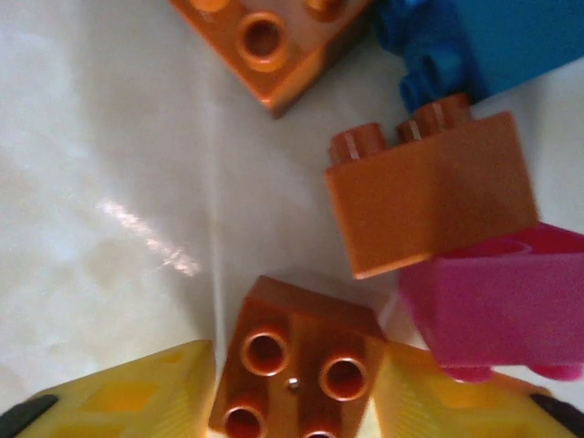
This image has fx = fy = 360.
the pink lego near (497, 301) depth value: 5.8 centimetres.
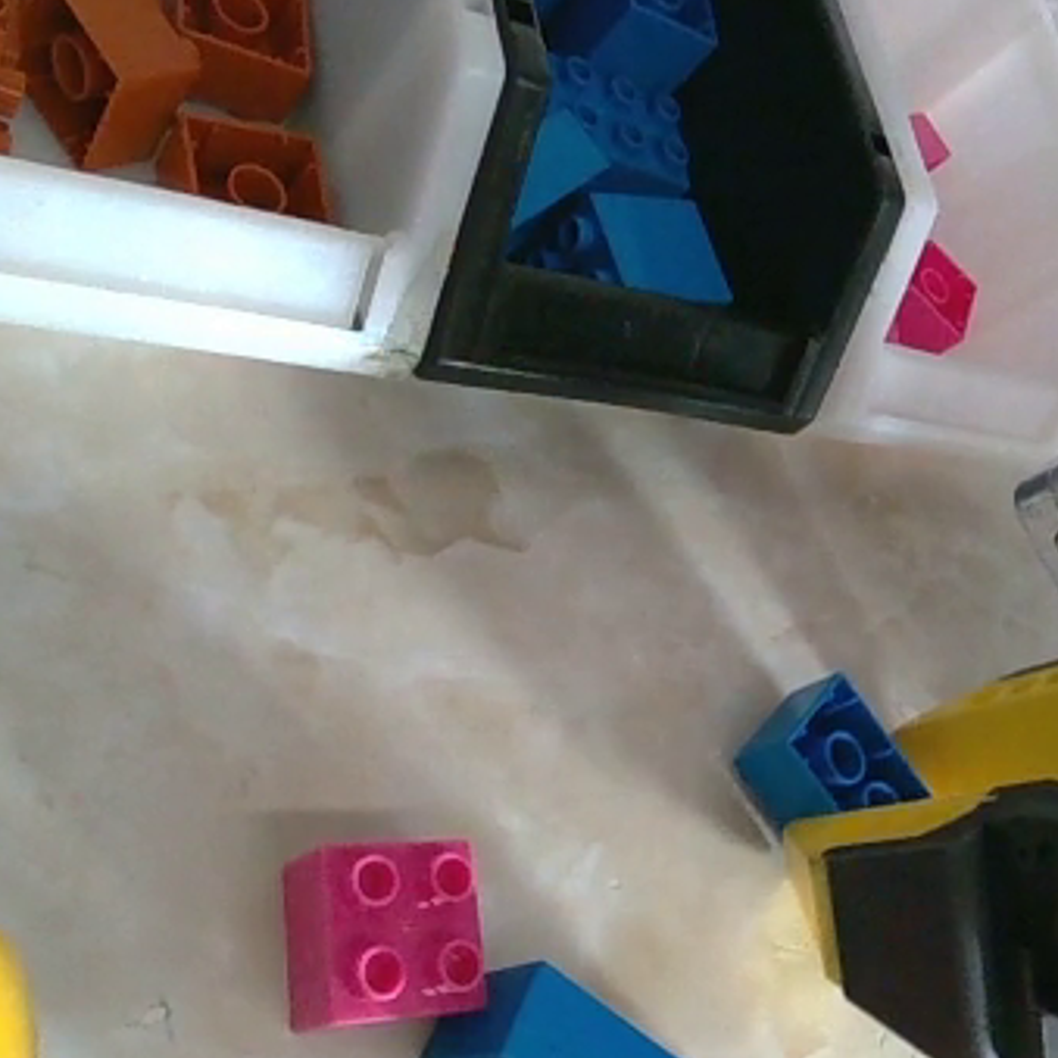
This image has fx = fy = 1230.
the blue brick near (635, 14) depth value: 33.7 centimetres.
